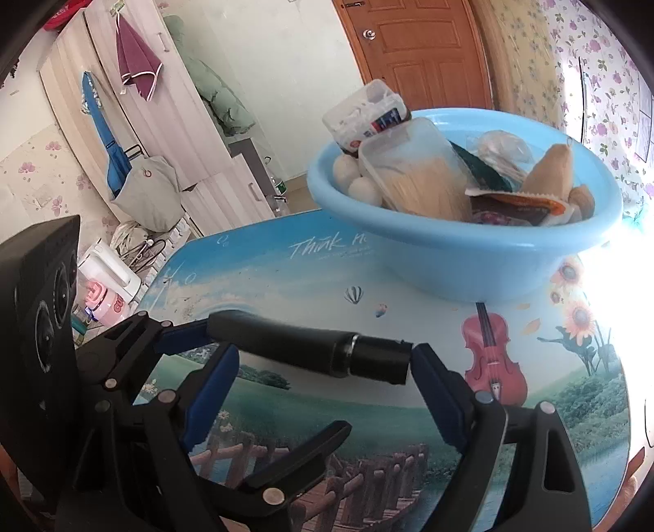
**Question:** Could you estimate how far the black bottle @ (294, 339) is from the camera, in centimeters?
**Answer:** 11.7 centimeters

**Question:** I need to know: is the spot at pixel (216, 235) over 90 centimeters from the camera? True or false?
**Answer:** false

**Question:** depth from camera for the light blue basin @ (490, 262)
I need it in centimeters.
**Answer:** 10.5 centimeters

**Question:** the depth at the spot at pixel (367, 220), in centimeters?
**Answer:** 11.0 centimeters

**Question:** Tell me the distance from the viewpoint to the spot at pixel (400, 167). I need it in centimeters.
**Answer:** 13.9 centimeters

